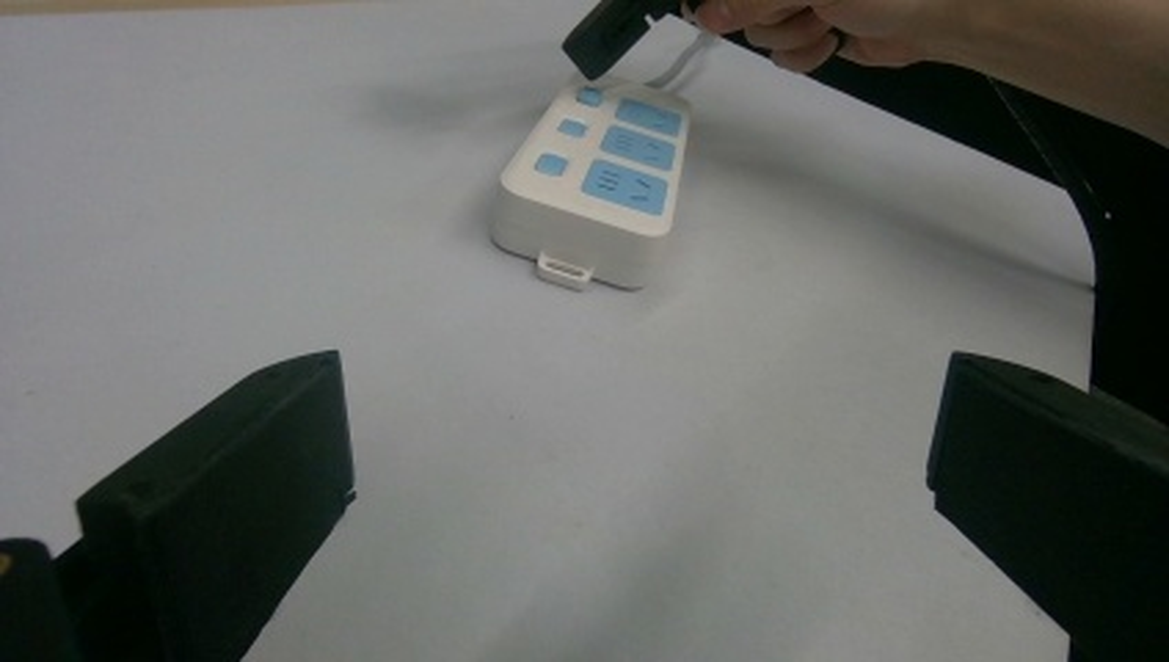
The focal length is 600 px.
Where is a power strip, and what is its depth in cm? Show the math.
Pixel: (591, 177)
Edges: (511, 162), (674, 203)
Apparent size = sqrt((674 - 511)^2 + (203 - 162)^2) = 168 px
Actual size: about 7.0 cm
Depth = focal length * actual size / apparent size = 600 * 7.0 / 168 = 25.0 cm
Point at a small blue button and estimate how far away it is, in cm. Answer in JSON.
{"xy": [550, 164], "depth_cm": 25.3}
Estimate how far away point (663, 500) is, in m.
0.17
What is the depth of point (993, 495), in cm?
8.0
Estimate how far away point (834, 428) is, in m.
0.21
